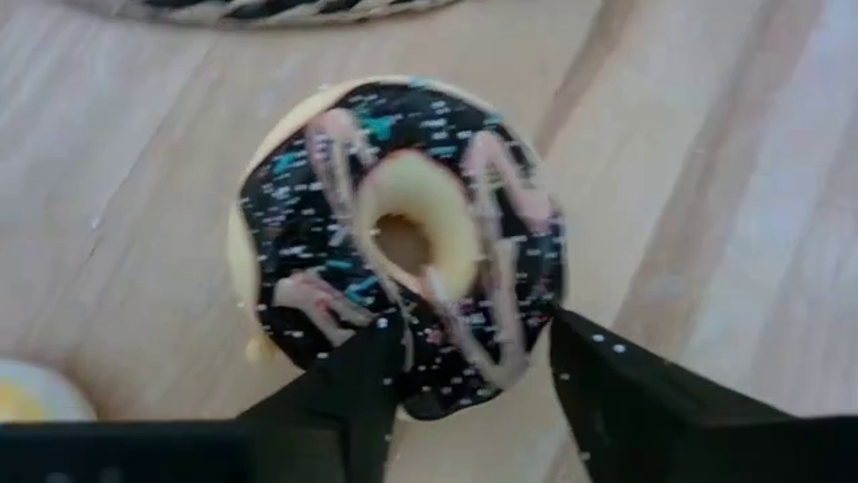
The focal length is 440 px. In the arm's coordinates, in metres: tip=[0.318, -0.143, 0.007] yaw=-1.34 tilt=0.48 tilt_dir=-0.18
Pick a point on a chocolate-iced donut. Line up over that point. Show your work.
Chocolate-iced donut: at (443, 148)
Where the gripper would land: (472, 322)
Offset right in the image ≈ -0.011 m
Offset up in the image ≈ 0.039 m
Image right, in the arm's axes = (cos(yaw), sin(yaw)) = (cos(-1.34), sin(-1.34)) = (0.229, -0.973)
Image up, in the arm's axes = (-sin(yaw), cos(yaw)) = (0.973, 0.229)
Move = offset right * image right + offset up * image up = -0.011 * (0.229, -0.973) + 0.039 * (0.973, 0.229) = (0.035, 0.020) m
Goal = tip + move = (0.318, -0.143) + (0.035, 0.020) = (0.353, -0.123) m
Length of the move = sqrt(0.035^2 + 0.020^2) = 0.040 m
Lined up to begin with (within 0.02 m)? 0.040 >= 0.02, so no
